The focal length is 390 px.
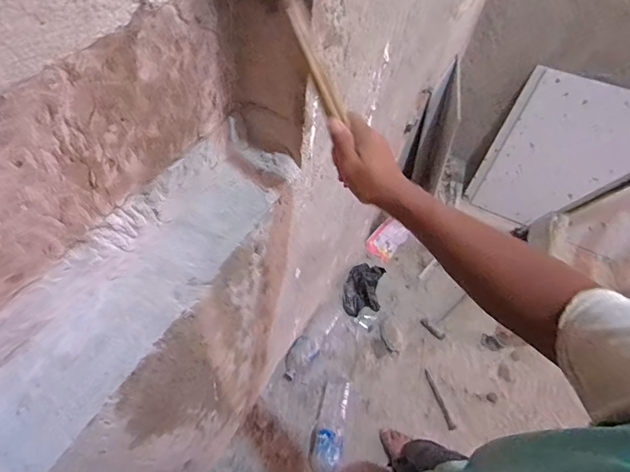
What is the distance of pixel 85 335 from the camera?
1.486ft

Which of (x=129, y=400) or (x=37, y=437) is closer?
(x=37, y=437)

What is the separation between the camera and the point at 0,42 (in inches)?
6.94

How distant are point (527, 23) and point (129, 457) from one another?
179.0 cm

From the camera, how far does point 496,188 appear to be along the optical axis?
1867 millimetres

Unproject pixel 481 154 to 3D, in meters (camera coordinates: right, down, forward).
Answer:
(0.718, -0.359, 1.849)

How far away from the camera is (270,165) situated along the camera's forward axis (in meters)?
0.62

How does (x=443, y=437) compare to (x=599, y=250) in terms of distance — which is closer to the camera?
(x=443, y=437)

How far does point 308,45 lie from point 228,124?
0.627 ft

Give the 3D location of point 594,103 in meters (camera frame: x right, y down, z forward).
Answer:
(0.996, -0.482, 1.569)

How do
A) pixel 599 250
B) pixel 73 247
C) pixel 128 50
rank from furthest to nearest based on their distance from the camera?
pixel 599 250, pixel 73 247, pixel 128 50

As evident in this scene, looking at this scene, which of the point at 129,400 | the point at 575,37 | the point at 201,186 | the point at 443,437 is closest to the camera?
the point at 129,400

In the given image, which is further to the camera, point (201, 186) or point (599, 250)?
point (599, 250)

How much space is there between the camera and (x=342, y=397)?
130.3 centimetres

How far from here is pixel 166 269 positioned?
514mm

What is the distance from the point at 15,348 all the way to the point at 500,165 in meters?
1.86

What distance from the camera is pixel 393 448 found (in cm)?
125.3

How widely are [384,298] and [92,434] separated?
1.28 m

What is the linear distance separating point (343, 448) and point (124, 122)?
45.92 inches

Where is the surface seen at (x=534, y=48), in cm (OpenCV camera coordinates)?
(80.0, -69.4, 157.7)

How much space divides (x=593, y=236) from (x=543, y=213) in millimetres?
194

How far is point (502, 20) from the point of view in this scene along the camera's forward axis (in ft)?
5.07

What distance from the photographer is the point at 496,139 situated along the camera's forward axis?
179.0 centimetres
